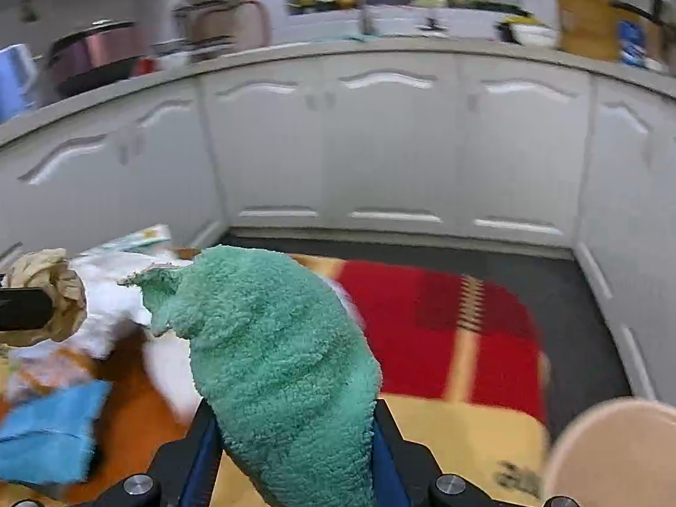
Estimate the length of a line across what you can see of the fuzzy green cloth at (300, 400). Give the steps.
Actual size ≈ 4.7 cm
Edge pixels: (225, 447), (372, 357)
Apparent size = sqrt((372 - 225)^2 + (447 - 357)^2) = 172 px
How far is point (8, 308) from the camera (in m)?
0.134
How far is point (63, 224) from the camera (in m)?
0.822
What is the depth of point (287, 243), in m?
1.525
